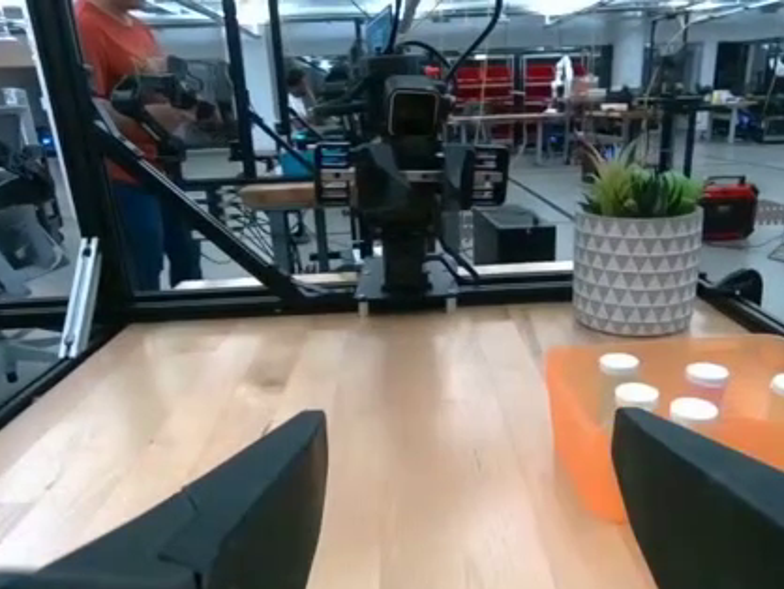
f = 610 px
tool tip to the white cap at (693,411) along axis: 23.7 cm
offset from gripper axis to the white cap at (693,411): right by 15.2 cm / down by 11.9 cm
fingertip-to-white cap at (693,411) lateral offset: right by 15.2 cm
